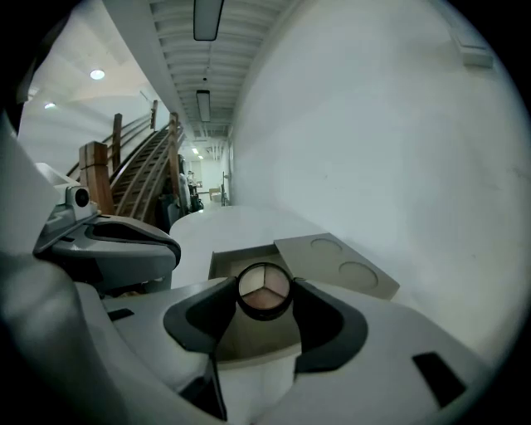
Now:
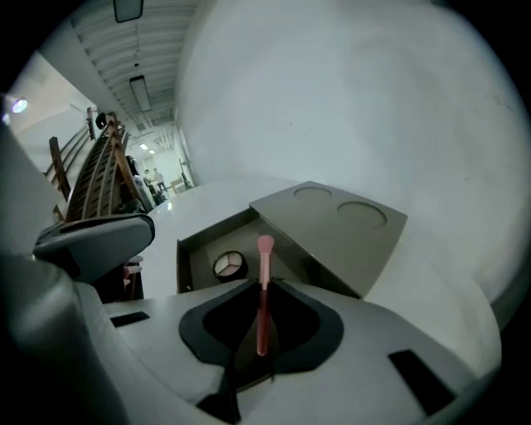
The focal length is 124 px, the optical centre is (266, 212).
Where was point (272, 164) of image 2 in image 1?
[303, 206]
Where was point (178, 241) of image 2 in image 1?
[213, 253]
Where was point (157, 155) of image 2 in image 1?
[204, 161]
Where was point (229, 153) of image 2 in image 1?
[268, 184]
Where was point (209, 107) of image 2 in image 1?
[261, 138]
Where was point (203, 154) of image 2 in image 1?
[245, 176]
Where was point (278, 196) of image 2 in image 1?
[298, 241]
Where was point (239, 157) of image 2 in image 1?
[276, 190]
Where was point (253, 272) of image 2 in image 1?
hidden
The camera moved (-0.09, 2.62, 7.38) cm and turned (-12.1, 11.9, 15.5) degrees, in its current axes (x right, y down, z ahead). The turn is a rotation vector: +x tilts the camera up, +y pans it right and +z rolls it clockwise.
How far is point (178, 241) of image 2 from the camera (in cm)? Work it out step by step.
Match in image 1: (213, 253)
Lens distortion: too large to triangulate
Estimated depth ≈ 20.3 cm
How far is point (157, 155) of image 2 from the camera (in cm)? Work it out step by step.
Match in image 1: (204, 161)
Lens distortion: too large to triangulate
Estimated depth ≈ 294.7 cm
